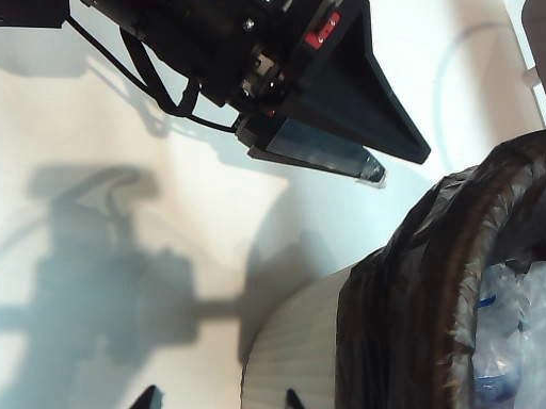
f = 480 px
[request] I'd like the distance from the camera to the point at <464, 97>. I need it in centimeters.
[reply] 58.4 cm
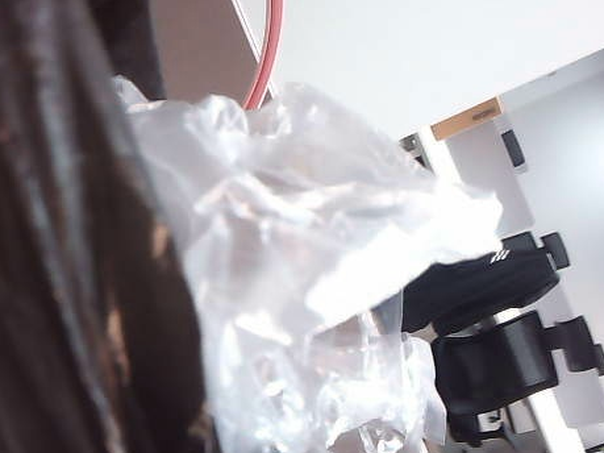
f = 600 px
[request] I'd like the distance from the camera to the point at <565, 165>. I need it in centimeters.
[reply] 536.8 cm
